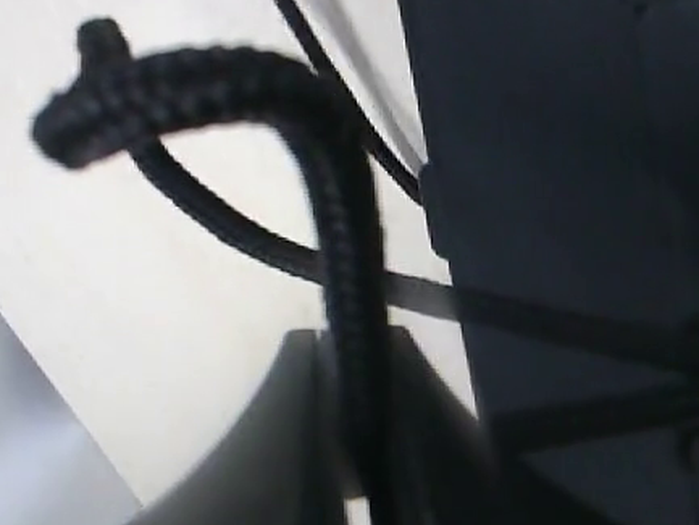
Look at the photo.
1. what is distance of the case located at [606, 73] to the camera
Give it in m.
0.196 meters
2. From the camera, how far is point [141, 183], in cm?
36.4 centimeters
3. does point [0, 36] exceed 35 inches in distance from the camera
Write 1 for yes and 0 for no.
0
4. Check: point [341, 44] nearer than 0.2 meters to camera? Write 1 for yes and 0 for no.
0
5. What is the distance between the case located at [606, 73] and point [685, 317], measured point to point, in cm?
6.7 centimeters
